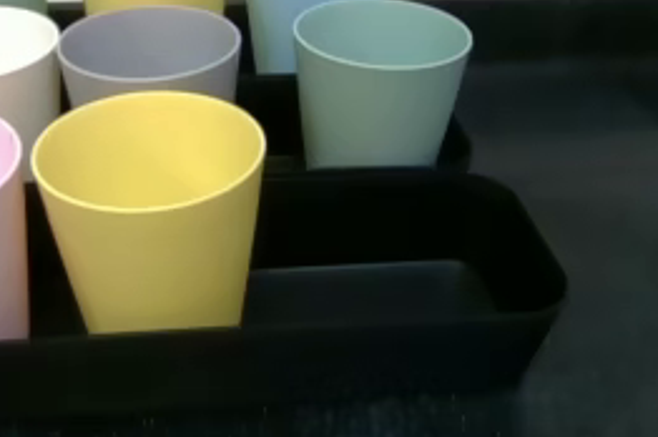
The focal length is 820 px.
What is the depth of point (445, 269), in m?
0.342
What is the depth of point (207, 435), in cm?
27.6
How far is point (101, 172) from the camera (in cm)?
28.8
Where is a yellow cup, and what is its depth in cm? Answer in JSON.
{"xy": [146, 156], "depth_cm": 29.6}
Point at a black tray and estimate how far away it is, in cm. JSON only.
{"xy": [408, 282], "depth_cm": 33.8}
